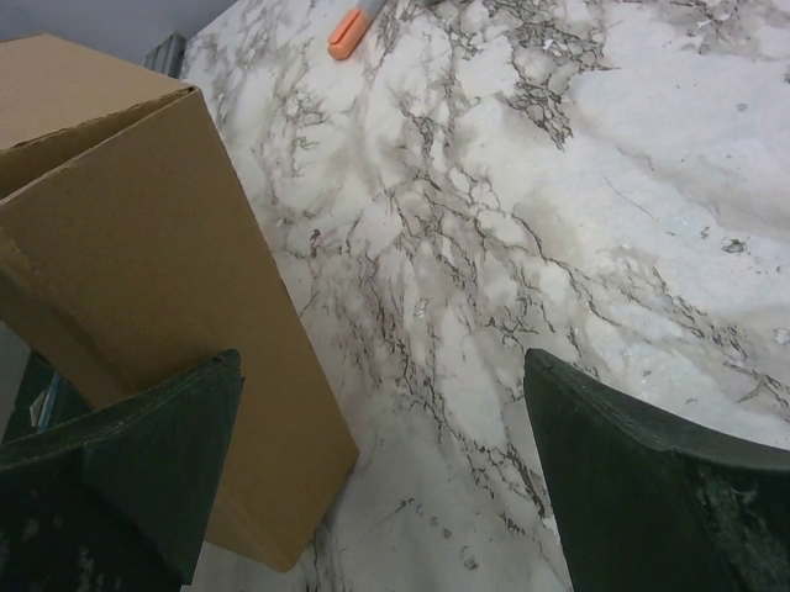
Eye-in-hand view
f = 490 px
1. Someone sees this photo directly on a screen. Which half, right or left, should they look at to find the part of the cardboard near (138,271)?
left
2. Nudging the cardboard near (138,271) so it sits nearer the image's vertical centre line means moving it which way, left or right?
right
